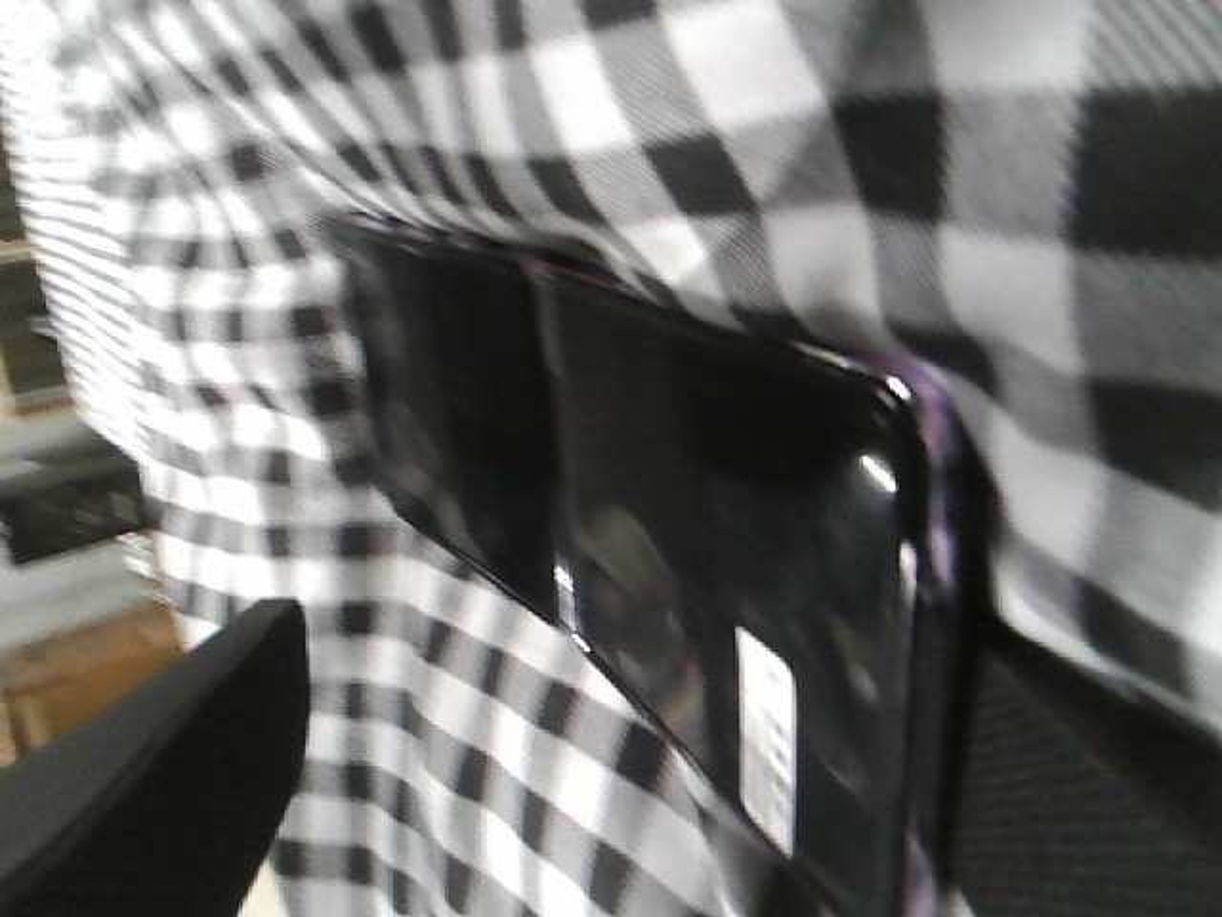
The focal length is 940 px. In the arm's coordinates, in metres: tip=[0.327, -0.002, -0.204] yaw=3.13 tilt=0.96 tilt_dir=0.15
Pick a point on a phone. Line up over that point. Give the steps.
Phone: at (650, 516)
Going straight down, the gripper lands at: (708, 618)
Offset right in the image ≈ -0.015 m
Offset up in the image ≈ 0.008 m
Image right, in the arm's axes = (cos(yaw), sin(yaw)) = (cos(3.13), sin(3.13)) = (-1.000, 0.012)
Image up, in the arm's axes = (-sin(yaw), cos(yaw)) = (-0.012, -1.000)
Move = offset right * image right + offset up * image up = -0.015 * (-1.000, 0.012) + 0.008 * (-0.012, -1.000) = (0.015, -0.008) m
New position = tip + move = (0.327, -0.002) + (0.015, -0.008) = (0.342, -0.010) m
Distance to move = sqrt(0.015^2 + (-0.008)^2) = 0.017 m
Already lined up (within 0.02 m)? 0.017 < 0.02, so yes
